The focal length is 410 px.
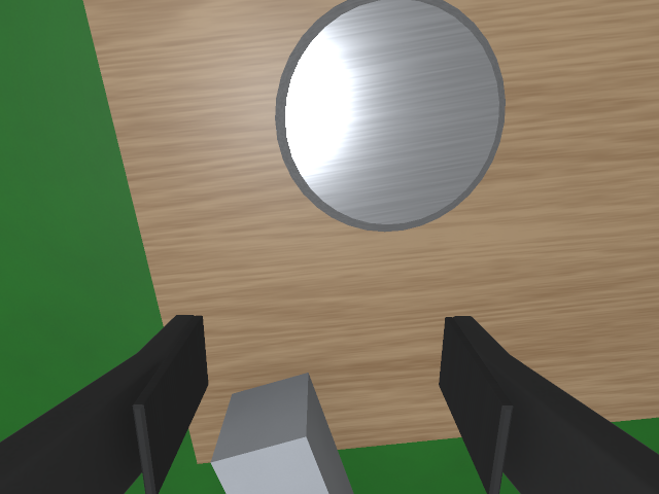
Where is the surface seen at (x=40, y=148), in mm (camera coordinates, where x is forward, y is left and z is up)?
(179, 127, 43)

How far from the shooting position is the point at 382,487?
24.2 cm

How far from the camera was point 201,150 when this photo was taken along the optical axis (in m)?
0.181

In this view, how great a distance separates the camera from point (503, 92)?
0.147 metres

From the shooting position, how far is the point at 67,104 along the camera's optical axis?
0.174 meters

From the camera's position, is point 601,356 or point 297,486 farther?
point 601,356

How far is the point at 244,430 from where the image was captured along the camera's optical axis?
0.617ft

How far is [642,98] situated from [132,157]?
228mm

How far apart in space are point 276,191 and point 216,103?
0.045m

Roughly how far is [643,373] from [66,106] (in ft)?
1.039

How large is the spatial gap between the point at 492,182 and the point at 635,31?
0.272ft

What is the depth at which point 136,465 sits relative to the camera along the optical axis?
8.1 cm

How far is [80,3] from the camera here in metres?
0.163

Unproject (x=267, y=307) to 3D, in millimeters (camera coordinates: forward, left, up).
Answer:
(205, 31, -30)

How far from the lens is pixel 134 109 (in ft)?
0.574

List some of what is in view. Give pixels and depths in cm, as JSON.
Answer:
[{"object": "can", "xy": [389, 112], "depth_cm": 14.5}, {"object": "block", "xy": [278, 443], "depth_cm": 17.4}]

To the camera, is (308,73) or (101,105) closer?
(308,73)

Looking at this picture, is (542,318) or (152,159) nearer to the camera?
(152,159)
